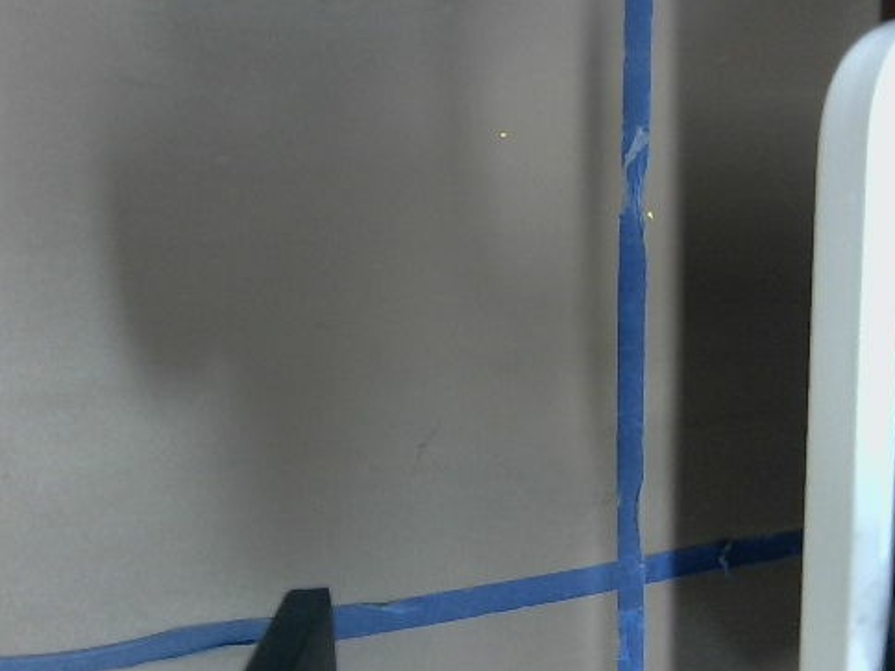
The gripper is lined up with the metal handle at 849,368 once it moves 4.0 cm to the right and 4.8 cm up.
